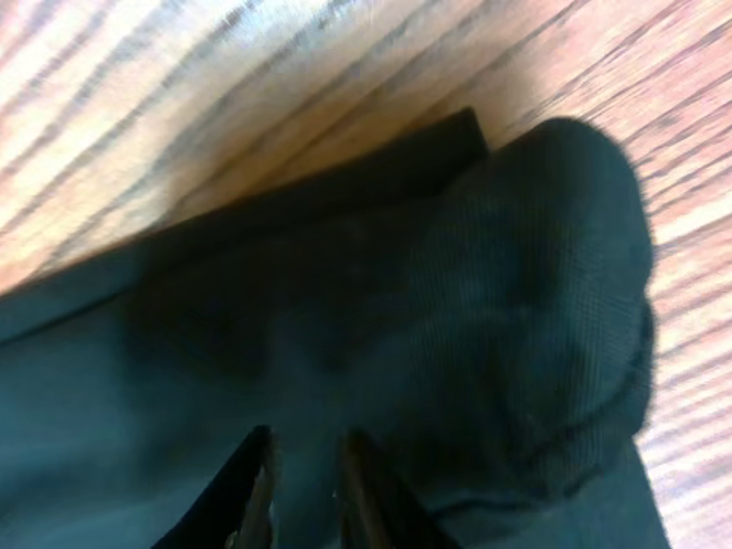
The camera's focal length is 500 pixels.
### Please tell me the depth of the dark fabric at pixel x=404, y=299 as seen from the camera. Answer in centimetres.
11.7 centimetres

### I'd like to know the vertical offset, gripper frame, from my fingers' line to the dark fabric at pixel x=404, y=299. Answer in centimetres.
up 1.7 centimetres

### sideways move needed to align with the dark fabric at pixel x=404, y=299 in centimetres?
right 2.3 centimetres

